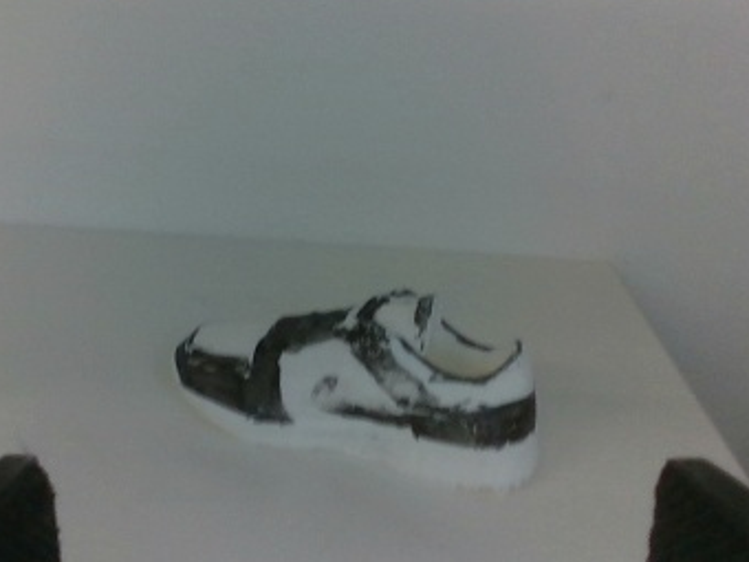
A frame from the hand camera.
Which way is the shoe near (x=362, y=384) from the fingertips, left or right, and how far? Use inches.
0.7 inches to the right

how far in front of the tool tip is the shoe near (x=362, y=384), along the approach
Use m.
0.278 metres

